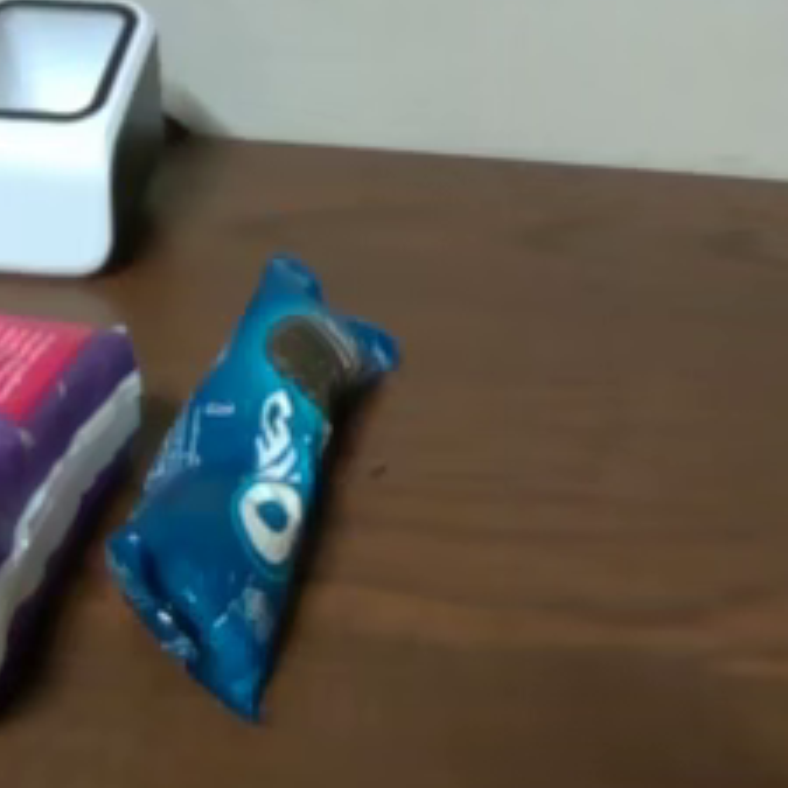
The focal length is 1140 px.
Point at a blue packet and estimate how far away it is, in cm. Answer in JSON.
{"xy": [208, 544], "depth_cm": 30.0}
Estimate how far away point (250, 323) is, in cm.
39.7
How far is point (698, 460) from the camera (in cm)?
39.4
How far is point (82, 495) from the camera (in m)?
0.334
